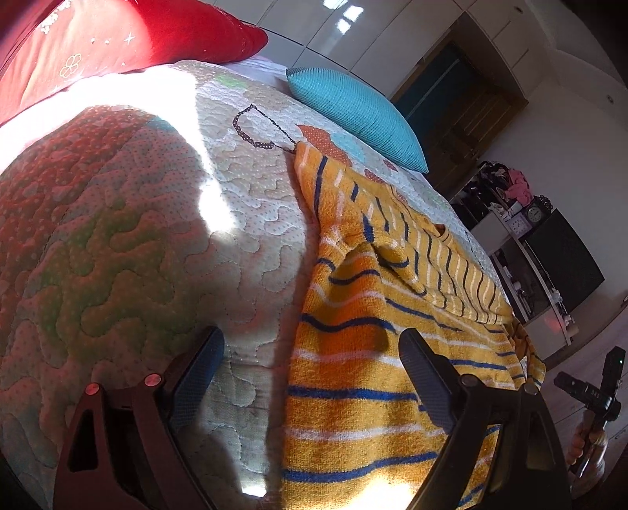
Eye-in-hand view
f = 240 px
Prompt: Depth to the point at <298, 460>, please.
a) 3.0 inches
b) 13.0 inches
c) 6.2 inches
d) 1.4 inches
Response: a

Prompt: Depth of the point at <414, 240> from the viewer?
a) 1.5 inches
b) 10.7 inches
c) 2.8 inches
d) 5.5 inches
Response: b

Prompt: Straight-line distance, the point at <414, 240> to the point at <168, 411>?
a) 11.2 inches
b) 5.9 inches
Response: a

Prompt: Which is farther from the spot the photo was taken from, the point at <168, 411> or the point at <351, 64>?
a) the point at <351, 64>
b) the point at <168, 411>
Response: a

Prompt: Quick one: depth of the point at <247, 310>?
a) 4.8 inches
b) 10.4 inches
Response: a

